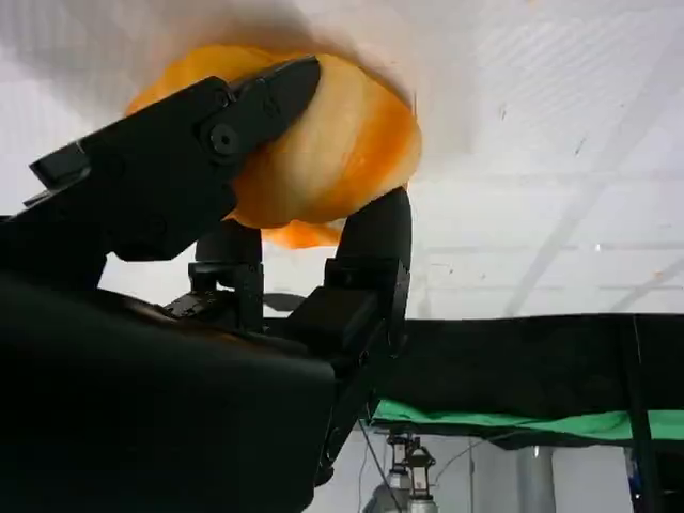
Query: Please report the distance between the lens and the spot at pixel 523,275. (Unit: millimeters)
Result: ~335 millimeters.
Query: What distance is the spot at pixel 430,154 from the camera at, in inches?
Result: ~7.8 inches.
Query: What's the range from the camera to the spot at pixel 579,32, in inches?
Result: ~5.2 inches.
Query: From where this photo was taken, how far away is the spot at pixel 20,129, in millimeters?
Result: ~196 millimeters.
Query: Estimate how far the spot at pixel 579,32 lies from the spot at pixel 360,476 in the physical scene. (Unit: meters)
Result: ~1.496 meters.
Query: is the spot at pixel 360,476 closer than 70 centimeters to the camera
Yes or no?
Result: No.
